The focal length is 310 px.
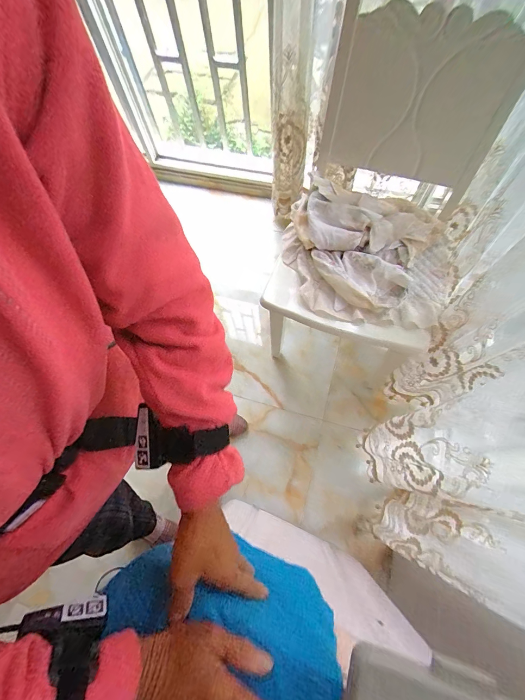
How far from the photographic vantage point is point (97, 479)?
0.316m

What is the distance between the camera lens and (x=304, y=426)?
1.112m

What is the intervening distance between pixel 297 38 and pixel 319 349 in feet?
2.979

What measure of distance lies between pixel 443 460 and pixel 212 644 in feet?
1.591

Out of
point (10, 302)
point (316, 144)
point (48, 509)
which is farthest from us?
point (316, 144)

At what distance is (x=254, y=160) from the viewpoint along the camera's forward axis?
1501 millimetres

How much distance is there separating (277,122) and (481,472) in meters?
1.175

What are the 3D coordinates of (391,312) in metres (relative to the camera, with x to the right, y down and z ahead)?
(0.311, -0.090, 0.736)

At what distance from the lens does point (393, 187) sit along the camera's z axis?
3.977ft

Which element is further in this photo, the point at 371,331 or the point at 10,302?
the point at 371,331

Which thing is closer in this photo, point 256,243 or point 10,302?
point 10,302

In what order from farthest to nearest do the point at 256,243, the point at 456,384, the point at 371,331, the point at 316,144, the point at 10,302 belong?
the point at 256,243 > the point at 316,144 > the point at 456,384 > the point at 371,331 > the point at 10,302

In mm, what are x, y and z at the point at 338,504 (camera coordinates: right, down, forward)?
(250, 507, 1006)

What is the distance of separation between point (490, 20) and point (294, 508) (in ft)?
4.053

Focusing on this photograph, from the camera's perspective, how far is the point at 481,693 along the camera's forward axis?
23.4 centimetres

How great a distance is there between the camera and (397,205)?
2.609ft

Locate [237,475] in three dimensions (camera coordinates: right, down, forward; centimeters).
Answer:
(-2.5, 12.6, 30.8)

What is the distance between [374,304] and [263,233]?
3.149 feet

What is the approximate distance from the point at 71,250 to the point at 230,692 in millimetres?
359

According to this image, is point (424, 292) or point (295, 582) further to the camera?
point (424, 292)

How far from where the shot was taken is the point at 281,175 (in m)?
1.253

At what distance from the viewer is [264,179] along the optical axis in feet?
4.517

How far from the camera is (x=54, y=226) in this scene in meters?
0.149
